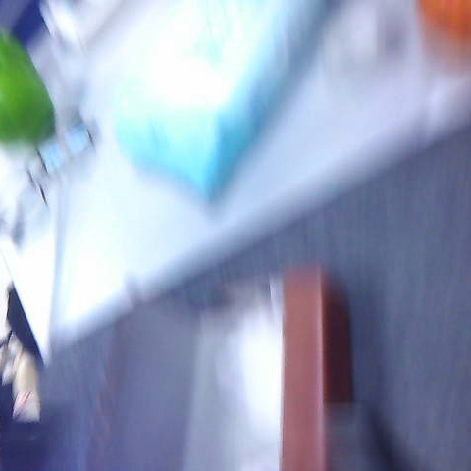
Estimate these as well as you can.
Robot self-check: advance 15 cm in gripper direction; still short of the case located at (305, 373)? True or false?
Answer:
False.
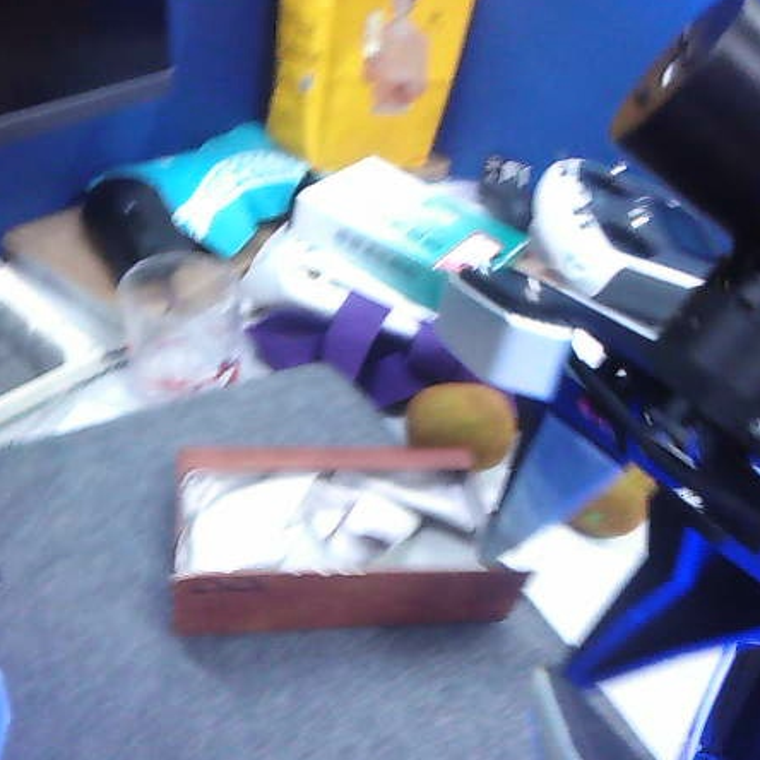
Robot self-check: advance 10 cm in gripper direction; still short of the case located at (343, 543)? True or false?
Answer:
True.
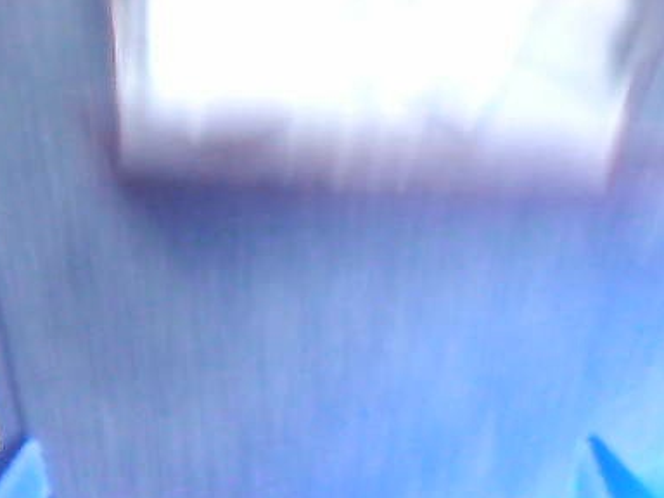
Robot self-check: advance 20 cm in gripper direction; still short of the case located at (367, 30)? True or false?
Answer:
False.
